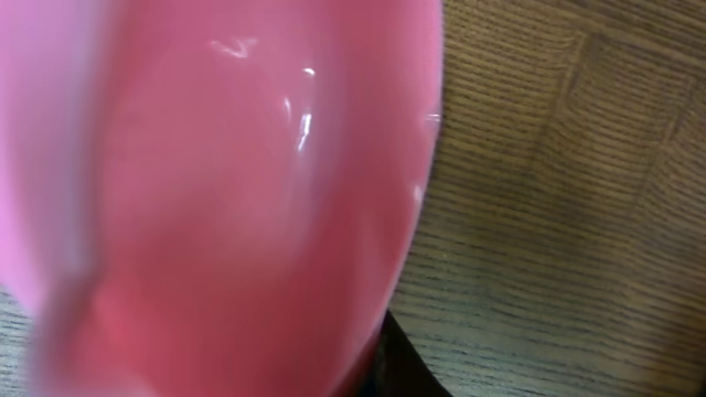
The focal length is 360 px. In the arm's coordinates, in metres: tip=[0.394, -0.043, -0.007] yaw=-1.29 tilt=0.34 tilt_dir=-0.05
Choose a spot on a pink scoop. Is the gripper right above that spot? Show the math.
Pink scoop: at (218, 122)
Spot straight below the gripper: (350, 326)
Gap right in the image ≈ -0.032 m
Gap up in the image ≈ 0.052 m
Image right, in the arm's axes = (cos(yaw), sin(yaw)) = (cos(-1.29), sin(-1.29)) = (0.277, -0.961)
Image up, in the arm's axes = (-sin(yaw), cos(yaw)) = (0.961, 0.277)
Move = gap right × image right + gap up × image up = -0.032 × (0.277, -0.961) + 0.052 × (0.961, 0.277) = (0.041, 0.045) m
New position = tip + move = (0.394, -0.043) + (0.041, 0.045) = (0.435, 0.002) m
Length of the move = √(0.041² + 0.045²) = 0.061 m
Lined up (within 0.02 m)? 0.061 ≥ 0.02, so no
